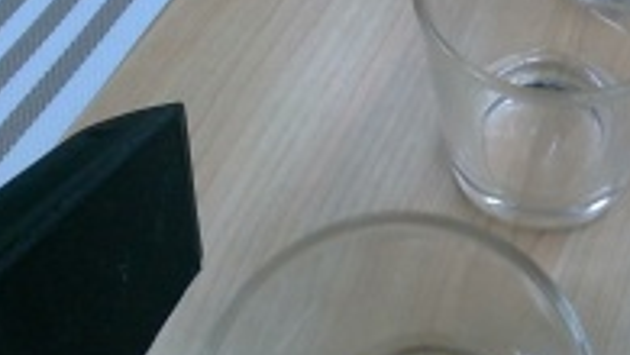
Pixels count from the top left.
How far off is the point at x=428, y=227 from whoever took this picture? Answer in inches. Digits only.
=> 8.6
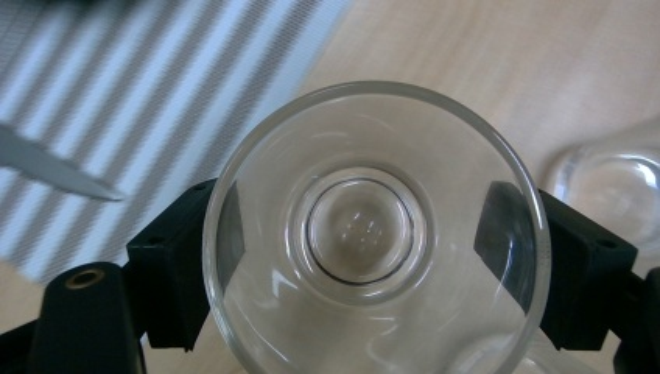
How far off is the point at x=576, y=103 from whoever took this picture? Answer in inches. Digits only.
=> 6.5
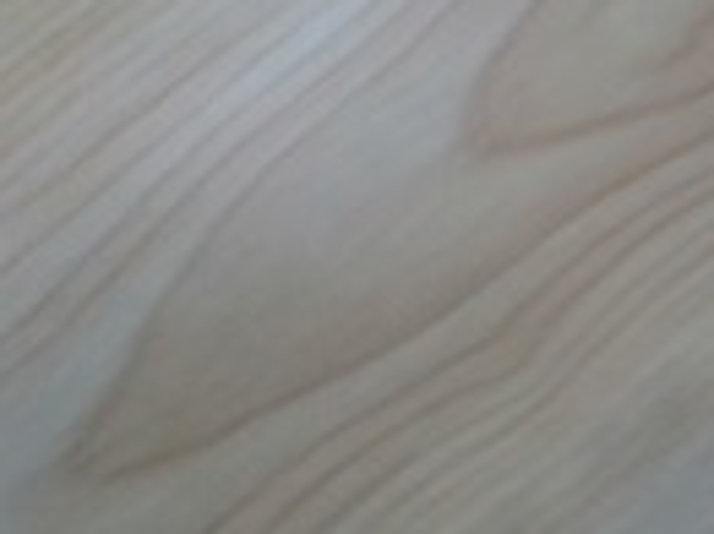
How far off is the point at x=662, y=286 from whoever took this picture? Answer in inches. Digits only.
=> 5.1
